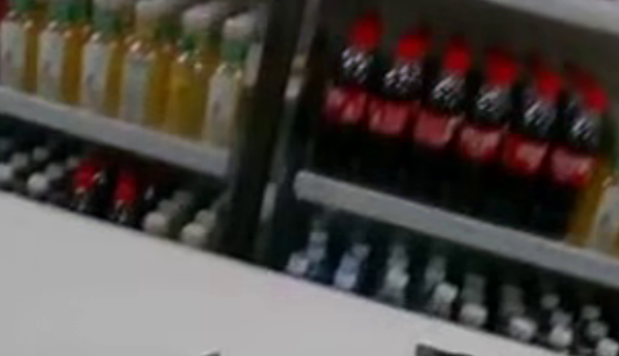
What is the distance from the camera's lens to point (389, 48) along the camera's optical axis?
1.269 meters

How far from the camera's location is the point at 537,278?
1.294 m

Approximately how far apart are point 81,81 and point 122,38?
0.102 metres

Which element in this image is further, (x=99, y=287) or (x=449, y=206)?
(x=449, y=206)

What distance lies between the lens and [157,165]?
4.270 feet

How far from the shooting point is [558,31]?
1274 millimetres

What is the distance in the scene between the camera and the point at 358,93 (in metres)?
1.062

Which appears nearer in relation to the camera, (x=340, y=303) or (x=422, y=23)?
(x=340, y=303)

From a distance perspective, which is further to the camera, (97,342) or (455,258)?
(455,258)

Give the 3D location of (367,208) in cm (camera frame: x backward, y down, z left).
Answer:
(-107.0, 4.9, -9.0)

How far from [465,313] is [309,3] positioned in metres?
0.551

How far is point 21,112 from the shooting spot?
1.138 m

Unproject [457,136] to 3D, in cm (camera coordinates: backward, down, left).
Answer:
(-106.2, -6.2, -22.8)

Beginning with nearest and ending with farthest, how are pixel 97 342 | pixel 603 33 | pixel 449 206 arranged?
1. pixel 97 342
2. pixel 449 206
3. pixel 603 33

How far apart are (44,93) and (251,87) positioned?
399mm

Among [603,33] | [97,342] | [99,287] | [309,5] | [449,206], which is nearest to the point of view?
[97,342]

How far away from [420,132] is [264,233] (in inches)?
11.34

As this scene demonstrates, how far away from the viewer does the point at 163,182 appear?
1296mm

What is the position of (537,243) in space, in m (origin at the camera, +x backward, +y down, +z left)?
(-1.043, 0.102, -0.350)

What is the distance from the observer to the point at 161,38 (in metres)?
1.117

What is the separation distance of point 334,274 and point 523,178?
1.155 ft

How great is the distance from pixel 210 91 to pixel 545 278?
720mm

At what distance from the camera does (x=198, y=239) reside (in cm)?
115.5
